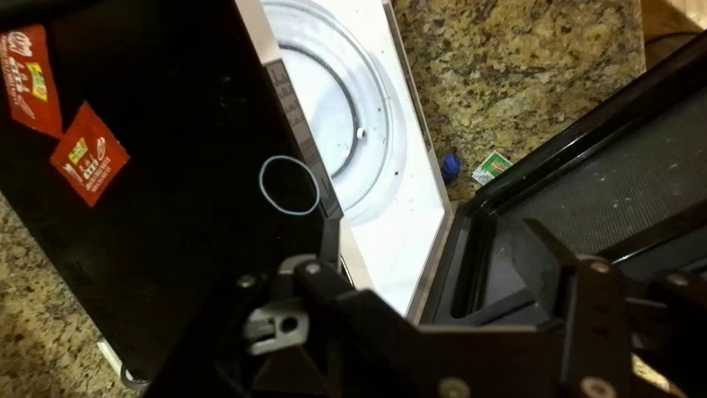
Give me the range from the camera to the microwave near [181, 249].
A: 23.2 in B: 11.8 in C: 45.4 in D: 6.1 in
B
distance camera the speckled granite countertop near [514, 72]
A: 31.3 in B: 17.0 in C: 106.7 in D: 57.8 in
B
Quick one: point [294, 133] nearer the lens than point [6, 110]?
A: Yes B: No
A
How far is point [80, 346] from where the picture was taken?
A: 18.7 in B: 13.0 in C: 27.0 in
A
